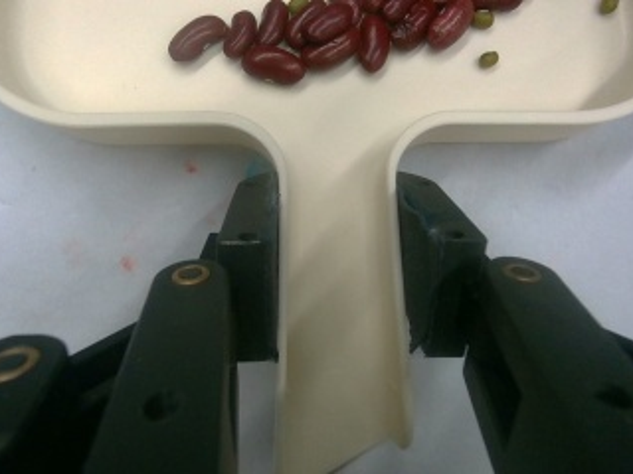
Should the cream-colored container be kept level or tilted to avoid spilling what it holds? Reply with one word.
Level
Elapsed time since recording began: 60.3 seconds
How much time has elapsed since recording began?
60.3 seconds
What's the as-the-crow-flies distance from the red beans seen at (327, 30) to the point at (208, 299)?
7.5 centimeters
Is distance camera to the point at (0, 26) smaller than 6 centimeters? Yes or no?
no
Which is at a greater distance from the camera, the point at (208, 299) or the red beans seen at (327, 30)?
the red beans seen at (327, 30)
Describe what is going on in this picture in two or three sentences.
A dark two-jaw gripper is closed around the narrow part of a cream-colored tray or scoop. Dark red beans are piled in the wide part, with a few small green ones among them. Everything is over a pale surface with a few small reddish marks.
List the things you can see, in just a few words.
Gripper jaws, cream container, red beans, green beans, pale surface
